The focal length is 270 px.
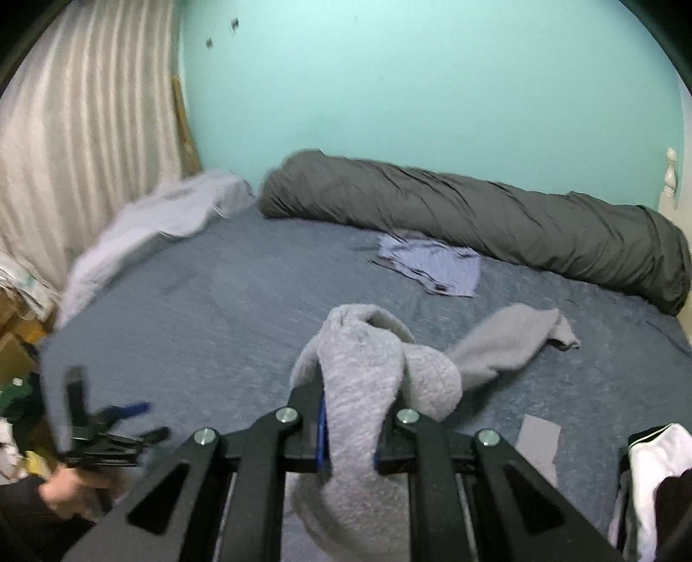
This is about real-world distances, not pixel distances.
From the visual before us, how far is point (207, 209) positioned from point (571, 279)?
1.491m

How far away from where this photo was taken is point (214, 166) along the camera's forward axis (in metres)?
1.502

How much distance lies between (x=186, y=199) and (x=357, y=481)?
1.560 meters

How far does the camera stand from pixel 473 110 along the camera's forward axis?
727 millimetres

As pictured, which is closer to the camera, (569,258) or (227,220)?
(569,258)

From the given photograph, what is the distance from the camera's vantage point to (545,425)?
12.20 inches

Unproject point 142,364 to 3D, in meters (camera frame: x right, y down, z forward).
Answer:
(-0.482, 0.153, 0.474)

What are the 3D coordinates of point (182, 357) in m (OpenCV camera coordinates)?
(-0.367, 0.129, 0.499)

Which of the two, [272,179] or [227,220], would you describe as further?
[227,220]

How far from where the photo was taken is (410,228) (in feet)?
2.681

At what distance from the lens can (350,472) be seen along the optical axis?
2.76 inches

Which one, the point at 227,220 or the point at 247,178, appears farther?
the point at 247,178

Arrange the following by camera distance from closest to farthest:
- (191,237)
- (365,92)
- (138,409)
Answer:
1. (138,409)
2. (365,92)
3. (191,237)

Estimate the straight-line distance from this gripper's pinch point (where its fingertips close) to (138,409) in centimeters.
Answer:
37.5

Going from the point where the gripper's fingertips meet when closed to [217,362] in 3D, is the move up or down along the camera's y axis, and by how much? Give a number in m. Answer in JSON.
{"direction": "down", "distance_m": 0.093}

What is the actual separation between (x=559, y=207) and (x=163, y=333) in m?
1.229

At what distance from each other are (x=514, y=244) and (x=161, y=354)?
3.248 feet

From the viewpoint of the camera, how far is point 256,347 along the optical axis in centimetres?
52.4

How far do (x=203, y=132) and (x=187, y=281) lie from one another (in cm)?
135.8

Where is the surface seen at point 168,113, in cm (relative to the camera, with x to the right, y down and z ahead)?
(-119.4, -123.0, 113.0)

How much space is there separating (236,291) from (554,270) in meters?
0.937

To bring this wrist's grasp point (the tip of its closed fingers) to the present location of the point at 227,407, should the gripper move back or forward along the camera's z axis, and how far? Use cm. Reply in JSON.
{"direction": "forward", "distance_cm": 28.2}

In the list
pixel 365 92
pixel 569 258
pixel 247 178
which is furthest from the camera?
pixel 247 178

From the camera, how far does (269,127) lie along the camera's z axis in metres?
1.170

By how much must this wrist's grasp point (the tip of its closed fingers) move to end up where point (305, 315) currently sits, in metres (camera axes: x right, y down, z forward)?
(-0.096, -0.001, 0.464)

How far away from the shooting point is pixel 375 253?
0.780m

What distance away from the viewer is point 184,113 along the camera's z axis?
128.2 cm
